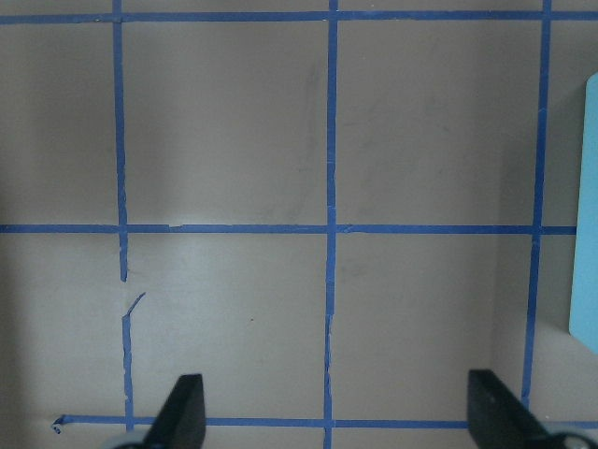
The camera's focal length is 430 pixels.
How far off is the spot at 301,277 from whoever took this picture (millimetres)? 517 millimetres
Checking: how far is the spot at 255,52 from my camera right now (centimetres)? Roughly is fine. 49 centimetres
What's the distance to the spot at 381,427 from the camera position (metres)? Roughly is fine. 0.53 metres
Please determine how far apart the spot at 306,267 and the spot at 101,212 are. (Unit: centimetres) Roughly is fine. 25 centimetres
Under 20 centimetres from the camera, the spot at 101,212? nope
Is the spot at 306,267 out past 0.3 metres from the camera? yep
